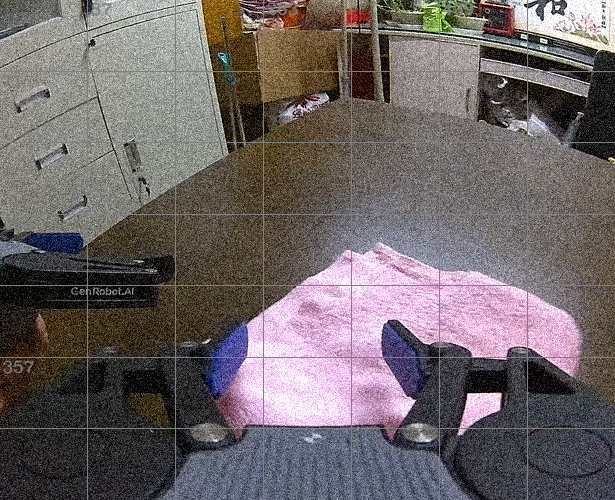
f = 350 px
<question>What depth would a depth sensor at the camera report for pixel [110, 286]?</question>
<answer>~16 cm</answer>
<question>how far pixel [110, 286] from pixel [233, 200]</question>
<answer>~22 cm</answer>
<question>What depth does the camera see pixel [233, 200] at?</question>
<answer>~37 cm</answer>
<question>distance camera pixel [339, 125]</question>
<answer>~52 cm</answer>
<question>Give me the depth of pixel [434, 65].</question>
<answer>~130 cm</answer>
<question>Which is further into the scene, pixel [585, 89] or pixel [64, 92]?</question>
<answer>pixel [585, 89]</answer>
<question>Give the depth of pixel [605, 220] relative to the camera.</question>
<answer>~29 cm</answer>
